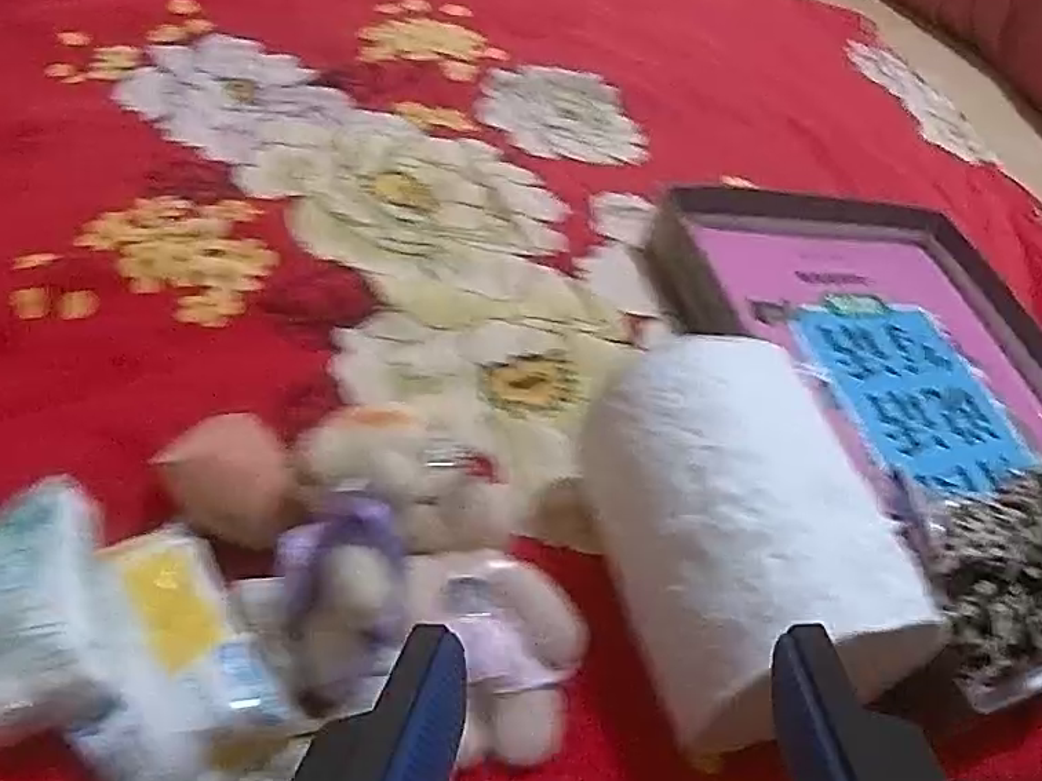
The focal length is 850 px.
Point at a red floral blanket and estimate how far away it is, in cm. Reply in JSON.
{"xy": [181, 174], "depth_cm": 38.2}
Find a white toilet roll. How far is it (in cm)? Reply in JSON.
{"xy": [740, 528], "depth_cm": 25.1}
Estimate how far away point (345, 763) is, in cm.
8.6
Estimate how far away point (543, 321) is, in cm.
38.3
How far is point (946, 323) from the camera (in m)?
0.496
